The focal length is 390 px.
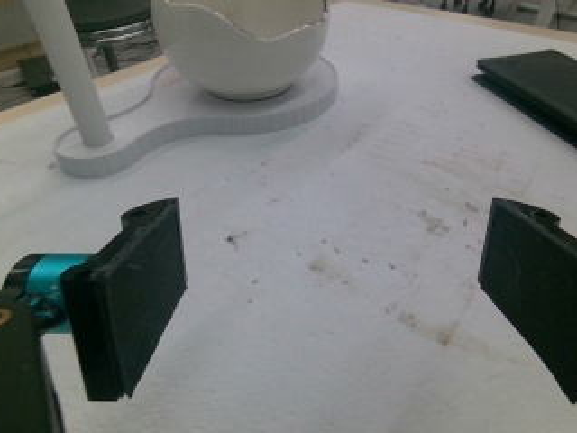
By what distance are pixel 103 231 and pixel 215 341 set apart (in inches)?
4.04

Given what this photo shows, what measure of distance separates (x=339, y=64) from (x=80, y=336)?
40.7 cm

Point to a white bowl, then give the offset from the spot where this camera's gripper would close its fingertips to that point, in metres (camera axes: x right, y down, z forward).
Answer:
(240,46), offset (-0.045, -0.124, 0.154)

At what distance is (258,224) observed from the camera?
0.752 ft

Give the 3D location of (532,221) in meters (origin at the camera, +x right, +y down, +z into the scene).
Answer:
(0.055, 0.001, 0.086)

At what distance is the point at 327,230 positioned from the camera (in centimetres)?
22.5

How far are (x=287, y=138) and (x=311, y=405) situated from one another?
20.3 cm

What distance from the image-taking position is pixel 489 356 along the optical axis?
0.538ft

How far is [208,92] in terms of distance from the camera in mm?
335

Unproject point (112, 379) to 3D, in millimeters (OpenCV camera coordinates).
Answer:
(-33, 30, 73)

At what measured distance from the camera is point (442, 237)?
0.718ft

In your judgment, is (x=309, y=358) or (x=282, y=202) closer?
(x=309, y=358)

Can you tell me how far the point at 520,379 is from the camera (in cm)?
15.6

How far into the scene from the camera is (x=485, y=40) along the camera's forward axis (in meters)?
0.475

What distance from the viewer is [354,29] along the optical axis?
51.0 cm

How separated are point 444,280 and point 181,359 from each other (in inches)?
5.14

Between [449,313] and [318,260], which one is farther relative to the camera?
[318,260]

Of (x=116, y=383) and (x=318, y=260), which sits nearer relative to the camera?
(x=116, y=383)
